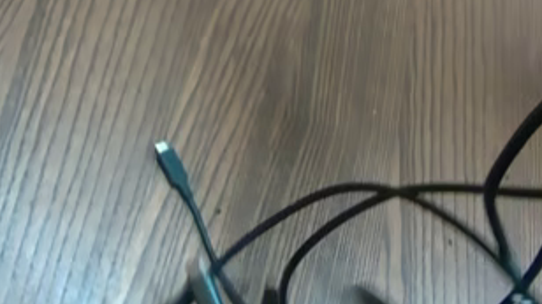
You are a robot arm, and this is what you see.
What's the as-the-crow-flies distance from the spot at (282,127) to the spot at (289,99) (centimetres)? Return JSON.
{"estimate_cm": 2.4}

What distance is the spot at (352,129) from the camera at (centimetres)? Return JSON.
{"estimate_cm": 42.9}

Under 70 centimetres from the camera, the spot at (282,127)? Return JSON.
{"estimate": true}

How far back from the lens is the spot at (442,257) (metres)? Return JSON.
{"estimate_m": 0.416}

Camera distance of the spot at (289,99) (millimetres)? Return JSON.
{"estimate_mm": 420}

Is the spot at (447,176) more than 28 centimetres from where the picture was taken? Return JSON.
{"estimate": true}

